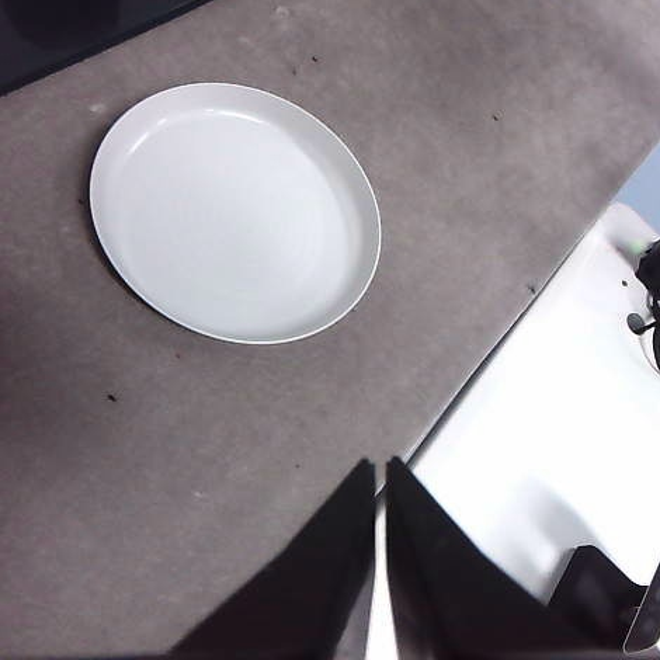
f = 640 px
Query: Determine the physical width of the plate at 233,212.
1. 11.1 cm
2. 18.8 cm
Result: 2.
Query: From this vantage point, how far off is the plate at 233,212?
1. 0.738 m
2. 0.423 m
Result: 2.
